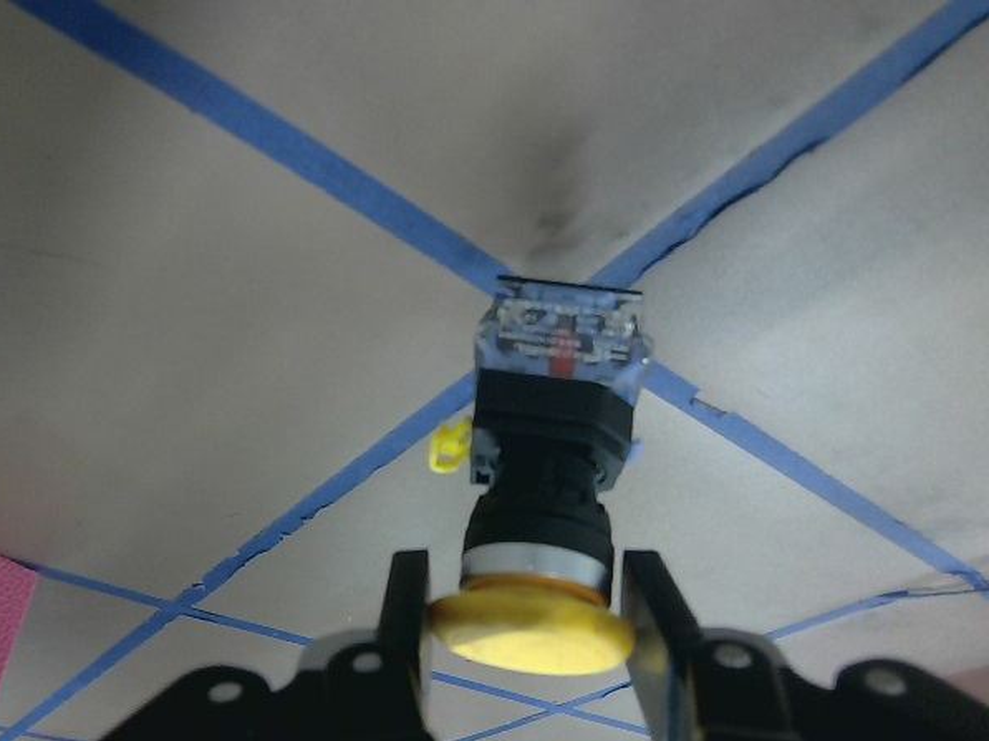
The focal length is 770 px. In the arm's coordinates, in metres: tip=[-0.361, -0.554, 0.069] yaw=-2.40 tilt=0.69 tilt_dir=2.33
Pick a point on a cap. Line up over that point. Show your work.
Cap: pixel (527, 630)
Going straight down, the gripper lands at: (527, 584)
Offset right in the image ≈ -0.002 m
Offset up in the image ≈ 0.019 m, ignoring height (the point only appears below the landing spot because of the viewpoint)
Image right, in the arm's axes = (cos(yaw), sin(yaw)) = (cos(-2.40), sin(-2.40)) = (-0.737, -0.675)
Image up, in the arm's axes = (-sin(yaw), cos(yaw)) = (0.675, -0.737)
Move = offset right * image right + offset up * image up = -0.002 * (-0.737, -0.675) + 0.019 * (0.675, -0.737) = (0.014, -0.013) m
Goal = tip + move = (-0.361, -0.554) + (0.014, -0.013) = (-0.347, -0.567) m
Distance to move = sqrt(0.014^2 + (-0.013)^2) = 0.019 m
Lined up to begin with (within 0.02 m)? 0.019 < 0.02, so yes
